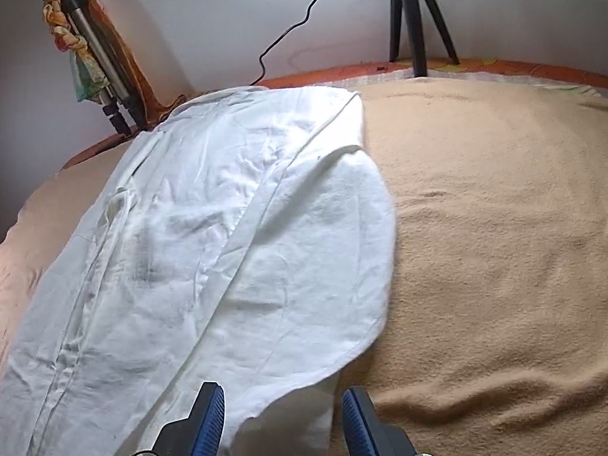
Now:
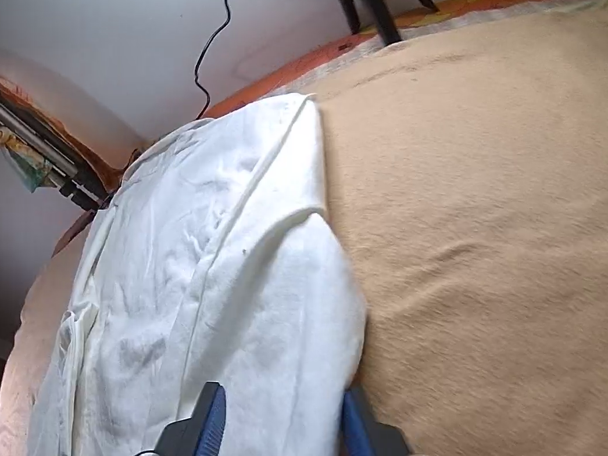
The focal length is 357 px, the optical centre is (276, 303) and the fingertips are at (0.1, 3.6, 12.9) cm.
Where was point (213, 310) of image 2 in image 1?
[274, 206]
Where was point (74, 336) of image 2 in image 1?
[126, 205]
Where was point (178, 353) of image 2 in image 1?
[234, 226]
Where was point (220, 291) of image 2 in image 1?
[281, 197]
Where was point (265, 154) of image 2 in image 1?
[321, 121]
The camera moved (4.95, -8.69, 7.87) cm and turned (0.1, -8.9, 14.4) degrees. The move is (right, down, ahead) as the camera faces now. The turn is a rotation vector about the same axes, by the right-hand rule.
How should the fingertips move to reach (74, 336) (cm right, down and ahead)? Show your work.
Same point in image 1: (126, 205)
Lens distortion: large, but it mostly cancels out here
Without the rotation = (126, 205) rotated by (-0.1, 8.9, -14.4) degrees = (169, 242)
Disparity in x = 169 - 74 = 95 px
Pixels from centre = 169 - 276 = -107 px
Depth = (focal length × move right - pixels from centre × move ahead) / disparity = (357 × 4.95 - (-107) × 7.87) / 95 = (1767.15 - (-842.09)) / 95 = 2609.24 / 95 = 27.5 cm
Right of the camera ≈ -17.6 cm
Down from the camera ≈ 2.8 cm
From the fingertips = (right, down, depth) - fingertips = (-17.6, 2.8, 27.5) - (0.1, 3.6, 12.9) = (-17.7, -0.8, 14.6) cm
If I closed now, would that point be between the fingertips? no
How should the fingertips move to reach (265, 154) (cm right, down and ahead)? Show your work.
Same point in image 1: (321, 121)
Lens distortion: large, but it mostly cancels out here
Without the rotation = (321, 121) rotated by (-0.1, 8.9, -14.4) degrees = (330, 105)
Disparity in x = 330 - 265 = 65 px
Pixels from centre = 330 - 276 = 54 px
Depth = (focal length × move right - pixels from centre × move ahead) / disparity = (357 × 4.95 - 54 × 7.87) / 65 = (1767.15 - 424.98) / 65 = 1342.17 / 65 = 20.6 cm
Right of the camera ≈ -0.7 cm
Down from the camera ≈ -9.2 cm
From the fingertips = (right, down, depth) - fingertips = (-0.7, -9.2, 20.6) - (0.1, 3.6, 12.9) = (-0.8, -12.8, 7.7) cm
If I closed now, would that point be between the fingertips? no
